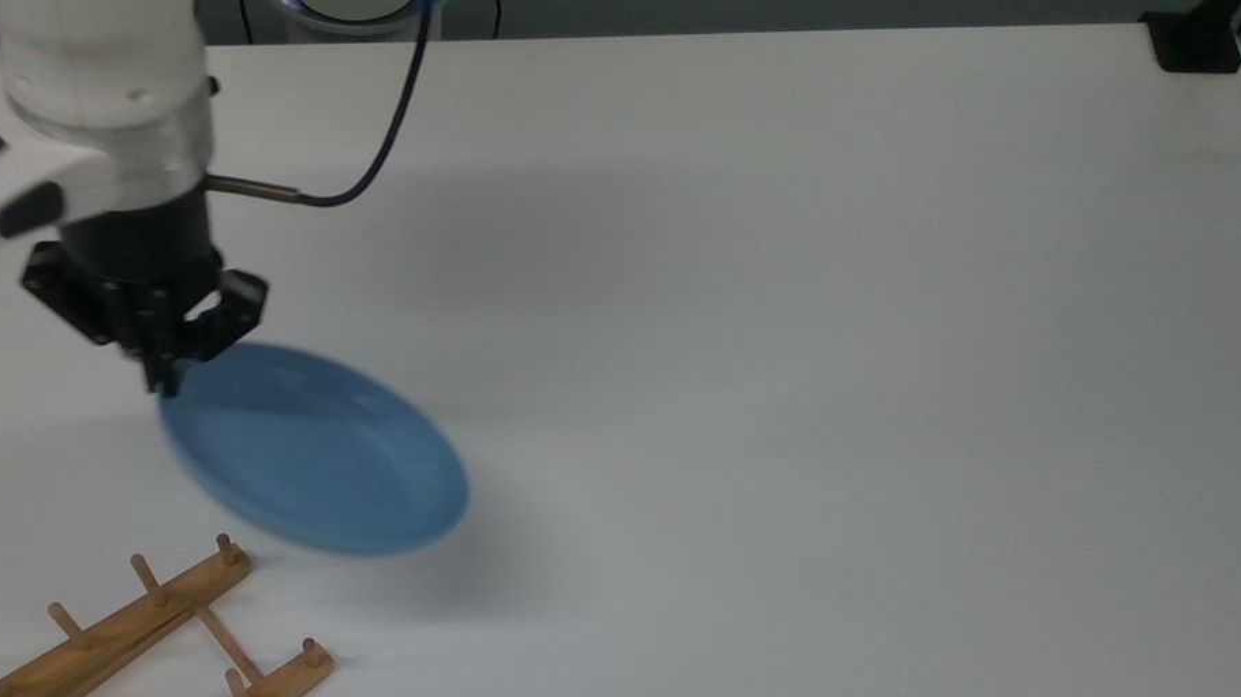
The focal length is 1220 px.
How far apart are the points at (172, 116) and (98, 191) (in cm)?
4.7
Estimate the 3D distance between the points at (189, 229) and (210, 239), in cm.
3.2
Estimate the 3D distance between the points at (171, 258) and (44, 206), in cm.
7.9
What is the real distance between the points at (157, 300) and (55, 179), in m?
0.123
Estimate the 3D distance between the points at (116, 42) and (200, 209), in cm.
12.3
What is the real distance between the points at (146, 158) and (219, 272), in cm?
11.4
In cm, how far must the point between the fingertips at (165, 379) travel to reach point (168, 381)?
2.0
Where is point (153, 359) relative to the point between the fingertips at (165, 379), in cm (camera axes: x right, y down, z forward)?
-0.2, -1.0, -2.2
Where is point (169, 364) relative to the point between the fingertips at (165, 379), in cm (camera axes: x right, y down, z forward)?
1.0, -0.6, -3.2
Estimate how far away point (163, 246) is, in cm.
58.2
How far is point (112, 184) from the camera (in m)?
0.529
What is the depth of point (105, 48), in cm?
47.4
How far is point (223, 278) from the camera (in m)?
0.636
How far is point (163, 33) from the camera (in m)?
0.486
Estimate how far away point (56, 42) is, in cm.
47.0
